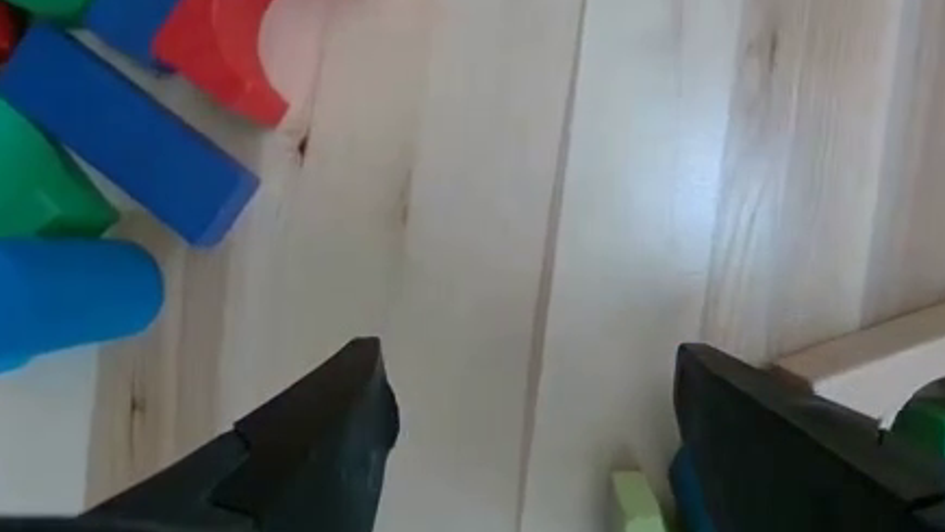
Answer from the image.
In reality, the small blue block near (77, 96) is 1 in wide.
The estimated length of the small blue block near (77, 96) is 3 in.
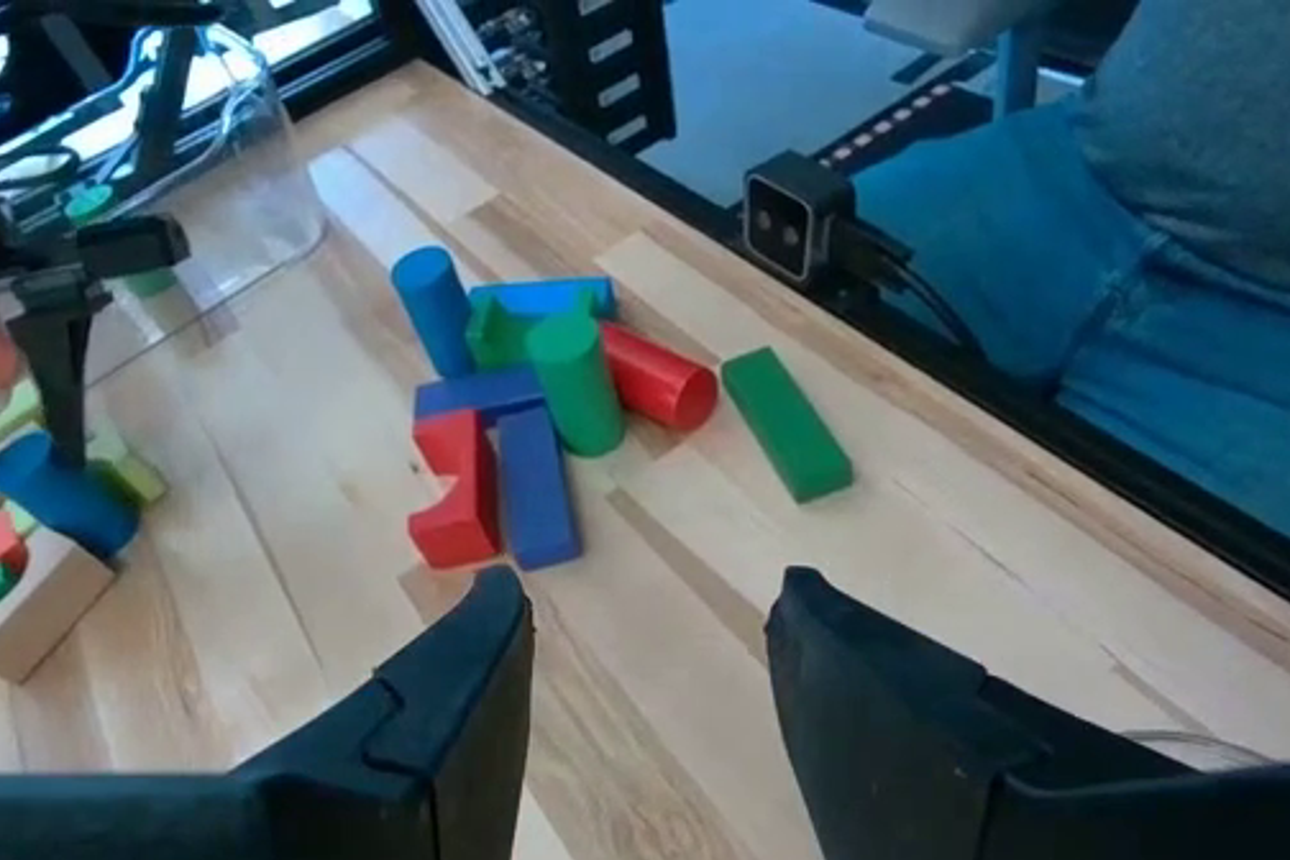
In reality, the green bar near (810, 461) is 1 in wide.
